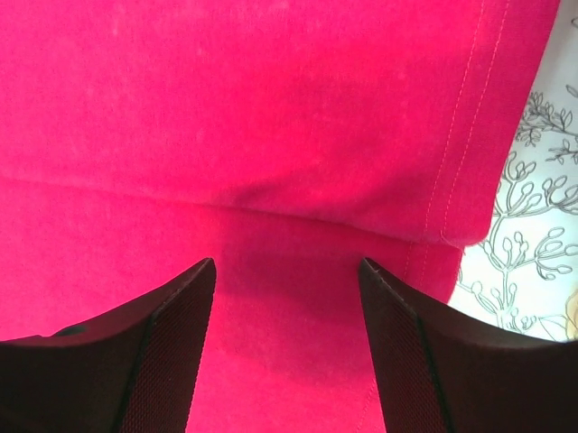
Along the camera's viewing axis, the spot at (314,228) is 6 in out.
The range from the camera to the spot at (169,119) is 6 in.
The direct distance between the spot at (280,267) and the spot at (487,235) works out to 3 in.
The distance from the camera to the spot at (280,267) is 6 in.
